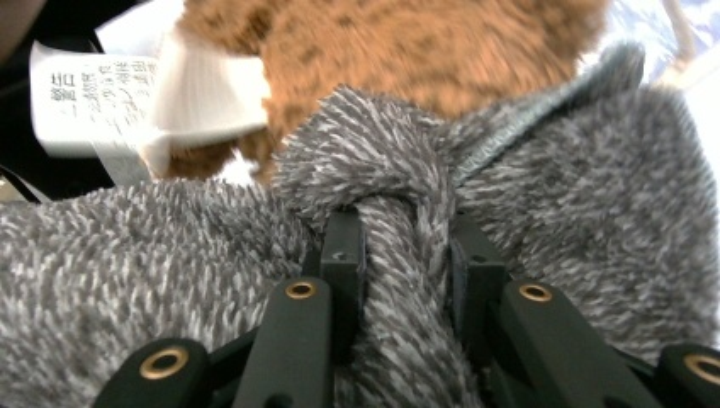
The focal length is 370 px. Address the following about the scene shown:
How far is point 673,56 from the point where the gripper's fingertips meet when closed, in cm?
24.4

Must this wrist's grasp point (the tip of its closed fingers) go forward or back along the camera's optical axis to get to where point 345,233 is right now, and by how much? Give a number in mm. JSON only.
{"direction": "back", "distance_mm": 30}

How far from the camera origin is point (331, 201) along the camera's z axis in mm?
94

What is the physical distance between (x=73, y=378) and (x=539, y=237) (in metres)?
0.116

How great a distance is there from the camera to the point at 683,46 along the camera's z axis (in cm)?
23.4

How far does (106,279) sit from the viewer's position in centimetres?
9.2

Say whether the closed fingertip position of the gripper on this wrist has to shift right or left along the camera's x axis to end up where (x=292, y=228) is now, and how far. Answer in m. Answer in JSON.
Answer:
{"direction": "left", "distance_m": 0.028}

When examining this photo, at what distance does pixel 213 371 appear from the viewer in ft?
0.199

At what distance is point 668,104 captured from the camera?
0.111 metres

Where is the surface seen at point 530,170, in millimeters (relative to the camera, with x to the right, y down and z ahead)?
(46, -9, 99)

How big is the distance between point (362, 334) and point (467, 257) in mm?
26

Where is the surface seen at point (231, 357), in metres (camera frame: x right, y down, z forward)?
(-0.022, 0.027, 0.064)

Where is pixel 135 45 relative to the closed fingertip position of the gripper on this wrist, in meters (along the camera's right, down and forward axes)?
(-0.269, -0.190, 0.311)

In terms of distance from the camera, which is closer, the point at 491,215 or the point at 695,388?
the point at 695,388

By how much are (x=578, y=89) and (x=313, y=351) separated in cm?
10.7

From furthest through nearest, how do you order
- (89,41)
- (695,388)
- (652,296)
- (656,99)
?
(89,41) → (656,99) → (652,296) → (695,388)

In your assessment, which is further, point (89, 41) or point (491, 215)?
point (89, 41)

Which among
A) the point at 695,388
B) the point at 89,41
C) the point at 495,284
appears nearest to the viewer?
the point at 695,388

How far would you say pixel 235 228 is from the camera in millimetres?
108

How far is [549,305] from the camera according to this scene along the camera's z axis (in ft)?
0.209

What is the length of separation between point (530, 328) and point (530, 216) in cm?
4.7

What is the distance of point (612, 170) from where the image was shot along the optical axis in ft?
0.326

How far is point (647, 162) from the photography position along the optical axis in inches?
3.97

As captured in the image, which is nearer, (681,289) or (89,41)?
(681,289)

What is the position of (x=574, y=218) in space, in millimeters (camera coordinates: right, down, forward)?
(57, 4, 97)

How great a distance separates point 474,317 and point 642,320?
0.168 feet
